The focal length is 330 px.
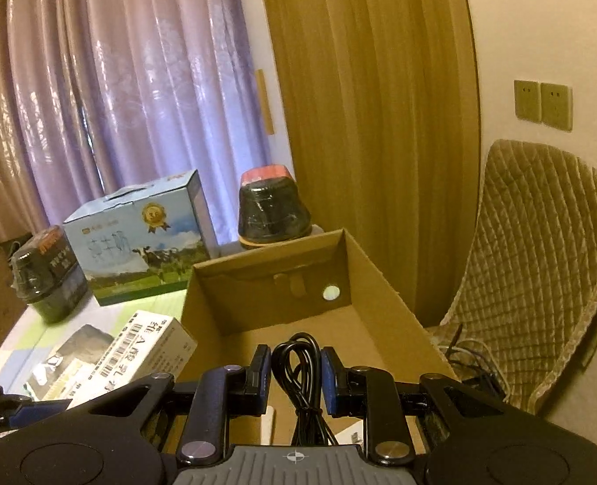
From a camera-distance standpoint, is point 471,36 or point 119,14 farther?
point 119,14

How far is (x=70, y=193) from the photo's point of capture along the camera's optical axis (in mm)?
1373

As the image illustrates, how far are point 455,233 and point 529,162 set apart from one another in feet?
1.166

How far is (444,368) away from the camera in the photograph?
0.716ft

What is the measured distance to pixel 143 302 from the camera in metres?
0.599

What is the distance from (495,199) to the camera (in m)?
0.667

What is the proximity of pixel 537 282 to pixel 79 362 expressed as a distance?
823mm

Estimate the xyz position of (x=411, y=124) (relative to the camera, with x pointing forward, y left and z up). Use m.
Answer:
(0.720, -0.265, 0.282)

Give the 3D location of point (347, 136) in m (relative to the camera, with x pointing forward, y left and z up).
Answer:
(0.710, -0.108, 0.236)

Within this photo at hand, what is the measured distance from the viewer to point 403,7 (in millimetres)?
595

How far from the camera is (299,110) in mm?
673

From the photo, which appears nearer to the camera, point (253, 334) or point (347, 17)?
point (253, 334)

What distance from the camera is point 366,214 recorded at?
79.8cm

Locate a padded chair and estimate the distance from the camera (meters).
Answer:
(538,270), 0.544 meters

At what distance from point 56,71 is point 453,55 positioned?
1.624 meters

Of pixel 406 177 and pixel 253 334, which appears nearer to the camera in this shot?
pixel 253 334

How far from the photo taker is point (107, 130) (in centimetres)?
131.0

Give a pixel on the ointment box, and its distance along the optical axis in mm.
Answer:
(141, 358), 147 mm

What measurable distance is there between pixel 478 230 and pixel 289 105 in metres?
0.532

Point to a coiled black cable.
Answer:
(298, 367)
